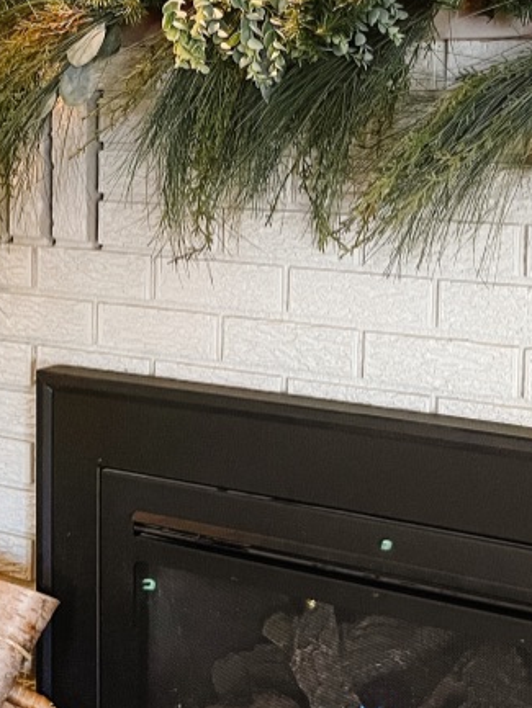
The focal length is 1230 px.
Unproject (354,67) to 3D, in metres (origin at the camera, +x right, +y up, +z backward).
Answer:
(0.10, 0.33, -1.37)

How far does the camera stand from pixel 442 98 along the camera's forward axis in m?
1.31

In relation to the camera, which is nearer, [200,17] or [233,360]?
[200,17]

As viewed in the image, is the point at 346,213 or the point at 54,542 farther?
the point at 54,542

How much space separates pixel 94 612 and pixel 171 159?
2.33 feet

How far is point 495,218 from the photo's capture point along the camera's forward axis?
57.5 inches

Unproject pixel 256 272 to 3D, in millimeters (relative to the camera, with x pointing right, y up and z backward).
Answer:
(-13, 111, -1653)

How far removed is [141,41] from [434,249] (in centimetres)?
45

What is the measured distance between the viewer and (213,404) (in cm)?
168

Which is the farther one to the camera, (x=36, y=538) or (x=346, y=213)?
(x=36, y=538)

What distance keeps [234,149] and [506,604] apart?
65cm

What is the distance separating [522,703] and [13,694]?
0.73m

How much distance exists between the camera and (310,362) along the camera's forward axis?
1.64m

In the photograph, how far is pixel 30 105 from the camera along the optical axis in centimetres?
155

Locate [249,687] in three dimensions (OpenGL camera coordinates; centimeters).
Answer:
(-2, -46, -178)

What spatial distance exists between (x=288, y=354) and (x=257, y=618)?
15.0 inches

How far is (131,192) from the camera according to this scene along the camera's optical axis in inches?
68.2

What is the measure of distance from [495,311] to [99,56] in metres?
0.58

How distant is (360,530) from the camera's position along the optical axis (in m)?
1.60

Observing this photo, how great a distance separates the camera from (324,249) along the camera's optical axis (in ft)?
5.20

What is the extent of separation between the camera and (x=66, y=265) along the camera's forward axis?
5.99ft
